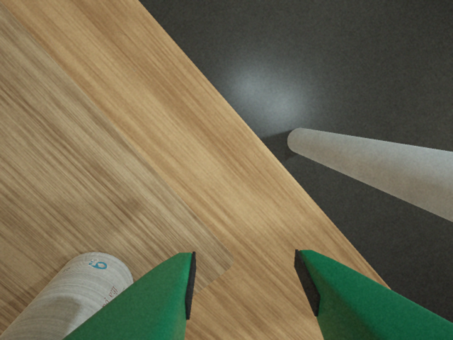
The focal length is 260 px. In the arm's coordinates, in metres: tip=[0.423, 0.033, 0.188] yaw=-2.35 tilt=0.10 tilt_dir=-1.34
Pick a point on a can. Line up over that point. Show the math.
Can: at (71, 297)
Where the gripper would land: (225, 183)
Offset right in the picture ≈ -0.111 m
Offset up in the picture ≈ -0.060 m
Picture right, in the arm's axes = (cos(yaw), sin(yaw)) = (cos(-2.35), sin(-2.35)) = (-0.703, -0.711)
Picture up, in the arm's axes = (-sin(yaw), cos(yaw)) = (0.711, -0.703)
Move = offset right × picture right + offset up × picture up = -0.111 × (-0.703, -0.711) + (-0.060) × (0.711, -0.703) = (0.035, 0.121) m
Target = tip + move = (0.423, 0.033) + (0.035, 0.121) = (0.458, 0.154) m
Length of the move = √(0.035² + 0.121²) = 0.126 m
Lined up to begin with (within 0.02 m)? 0.126 ≥ 0.02, so no
